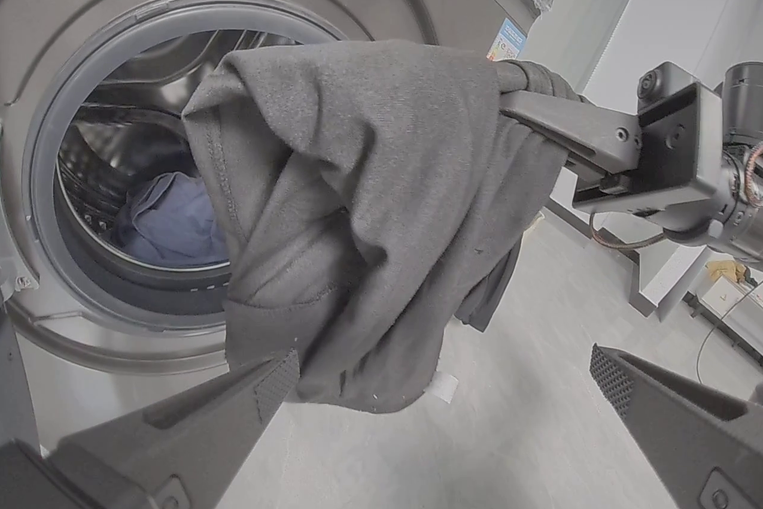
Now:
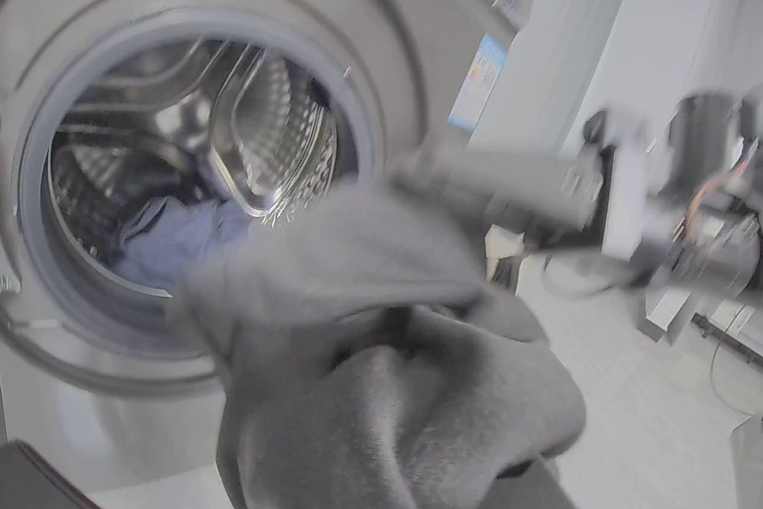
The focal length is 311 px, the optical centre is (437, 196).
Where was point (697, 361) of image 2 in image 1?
[684, 338]
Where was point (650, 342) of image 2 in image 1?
[640, 316]
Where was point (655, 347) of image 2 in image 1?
[644, 322]
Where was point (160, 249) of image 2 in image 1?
[171, 224]
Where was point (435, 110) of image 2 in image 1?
hidden
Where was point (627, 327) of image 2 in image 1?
[619, 300]
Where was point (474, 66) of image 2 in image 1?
[492, 50]
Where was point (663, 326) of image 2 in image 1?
[654, 301]
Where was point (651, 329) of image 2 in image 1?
[642, 303]
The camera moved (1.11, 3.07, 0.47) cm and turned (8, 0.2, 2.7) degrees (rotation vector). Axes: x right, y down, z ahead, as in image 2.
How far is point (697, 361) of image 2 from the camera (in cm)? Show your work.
Same point in image 1: (684, 338)
Lens distortion: too large to triangulate
Estimated depth ~ 134.6 cm
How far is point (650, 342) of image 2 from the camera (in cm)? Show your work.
Same point in image 1: (640, 316)
Lens distortion: too large to triangulate
Estimated depth ~ 140.4 cm
